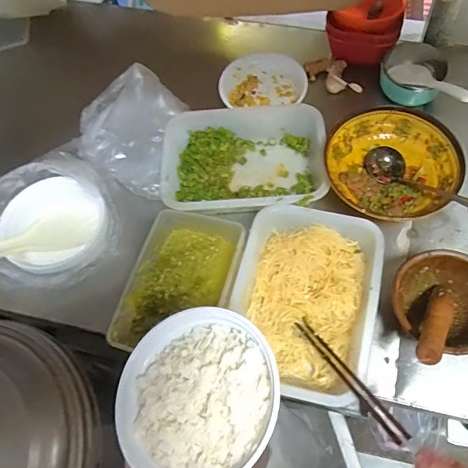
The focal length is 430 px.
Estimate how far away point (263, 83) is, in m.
0.839
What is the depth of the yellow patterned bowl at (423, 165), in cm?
73.3
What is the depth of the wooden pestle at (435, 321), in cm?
57.1
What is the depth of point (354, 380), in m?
0.577
